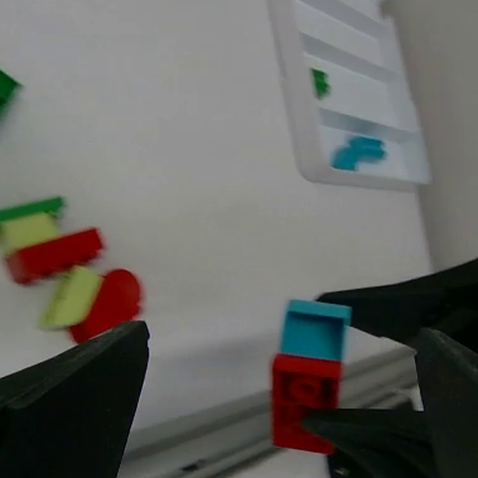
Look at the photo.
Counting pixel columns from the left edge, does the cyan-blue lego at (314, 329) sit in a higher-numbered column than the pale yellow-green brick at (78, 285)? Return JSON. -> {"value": "yes"}
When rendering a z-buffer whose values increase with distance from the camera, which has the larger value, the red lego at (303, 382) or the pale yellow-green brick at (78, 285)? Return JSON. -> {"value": "the pale yellow-green brick"}
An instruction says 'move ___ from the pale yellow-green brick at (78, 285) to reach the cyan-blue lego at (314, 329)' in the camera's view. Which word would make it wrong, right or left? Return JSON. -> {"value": "left"}
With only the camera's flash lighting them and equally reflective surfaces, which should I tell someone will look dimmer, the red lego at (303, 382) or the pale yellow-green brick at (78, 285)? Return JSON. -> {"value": "the pale yellow-green brick"}
